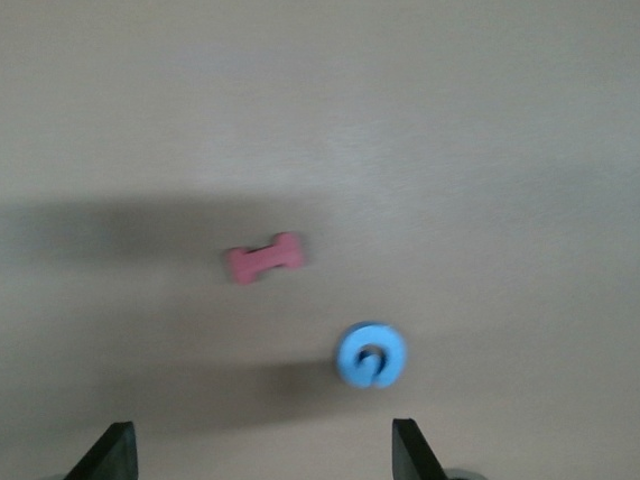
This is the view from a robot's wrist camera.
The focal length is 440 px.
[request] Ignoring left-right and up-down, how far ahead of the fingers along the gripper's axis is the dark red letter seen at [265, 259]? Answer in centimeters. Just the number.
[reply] 4.4
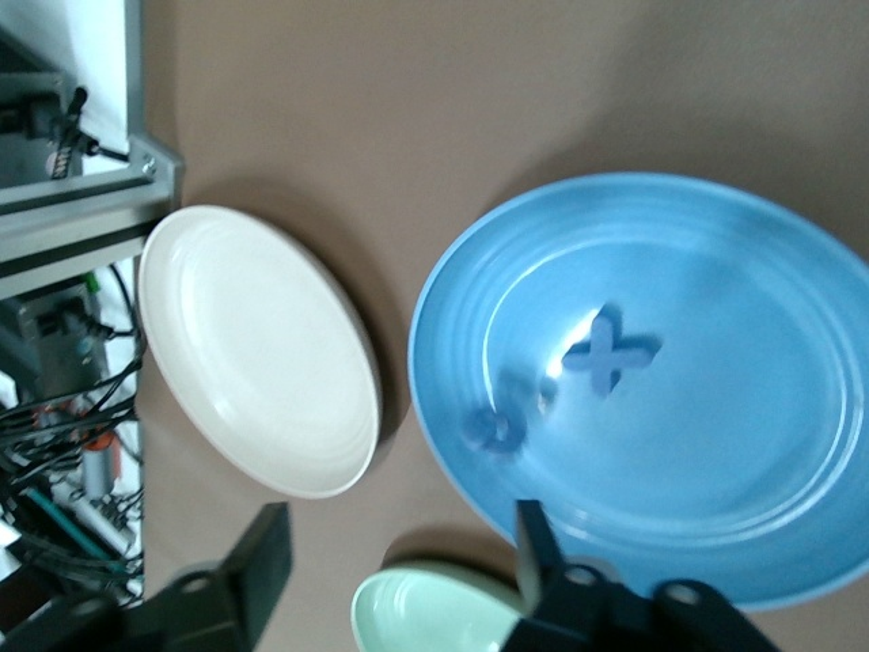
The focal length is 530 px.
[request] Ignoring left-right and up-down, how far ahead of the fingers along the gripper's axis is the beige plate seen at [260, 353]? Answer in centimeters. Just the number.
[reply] 18.8
